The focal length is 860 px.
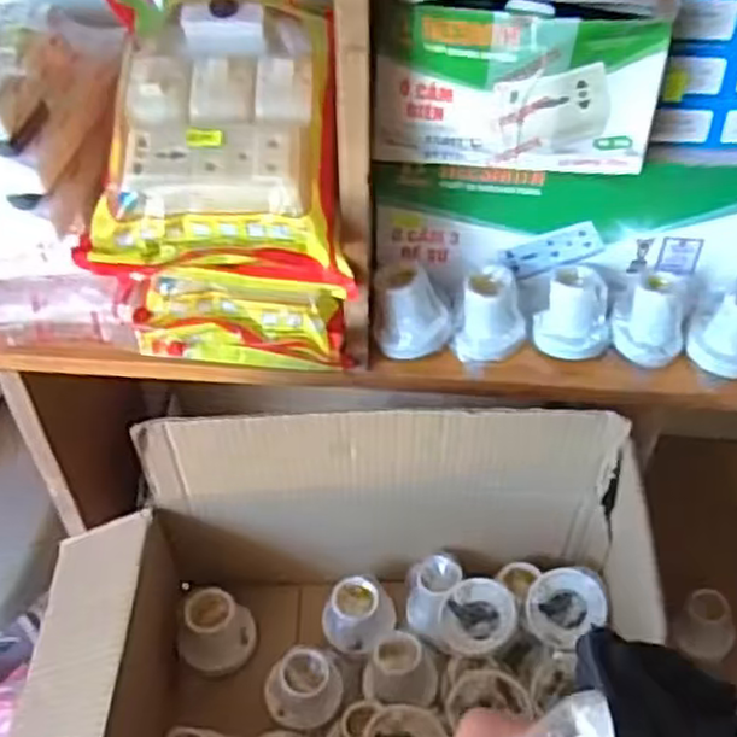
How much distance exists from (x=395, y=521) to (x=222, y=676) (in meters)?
0.172

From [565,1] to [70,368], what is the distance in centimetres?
42.3

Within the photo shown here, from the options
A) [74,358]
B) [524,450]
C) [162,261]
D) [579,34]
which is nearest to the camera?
[579,34]

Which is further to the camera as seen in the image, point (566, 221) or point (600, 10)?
point (566, 221)

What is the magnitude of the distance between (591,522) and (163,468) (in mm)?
310

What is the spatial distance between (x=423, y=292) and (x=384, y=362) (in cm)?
5.8

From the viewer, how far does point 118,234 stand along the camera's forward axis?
1.740ft

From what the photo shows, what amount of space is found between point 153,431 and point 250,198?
158 mm

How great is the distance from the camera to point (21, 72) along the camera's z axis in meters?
0.557

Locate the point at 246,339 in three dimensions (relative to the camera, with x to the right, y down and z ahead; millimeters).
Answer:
(-79, -18, 589)

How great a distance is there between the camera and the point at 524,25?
0.479 metres

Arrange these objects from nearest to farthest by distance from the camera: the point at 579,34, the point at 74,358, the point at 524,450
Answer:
the point at 579,34 → the point at 524,450 → the point at 74,358

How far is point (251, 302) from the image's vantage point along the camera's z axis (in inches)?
22.84

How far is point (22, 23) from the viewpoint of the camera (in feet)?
2.033

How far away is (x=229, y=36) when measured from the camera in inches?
22.75

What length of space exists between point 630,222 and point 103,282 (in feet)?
1.223

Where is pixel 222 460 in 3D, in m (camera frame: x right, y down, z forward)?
(-0.096, 0.063, 0.591)

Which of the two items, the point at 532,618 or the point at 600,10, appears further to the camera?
the point at 532,618

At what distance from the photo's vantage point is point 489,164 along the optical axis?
1.821 ft

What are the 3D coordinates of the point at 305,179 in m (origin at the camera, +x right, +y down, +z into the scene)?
(-0.036, -0.112, 0.528)

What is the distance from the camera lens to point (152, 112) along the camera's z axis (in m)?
0.549

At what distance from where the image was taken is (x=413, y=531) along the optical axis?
667 millimetres

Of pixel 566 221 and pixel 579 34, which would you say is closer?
pixel 579 34
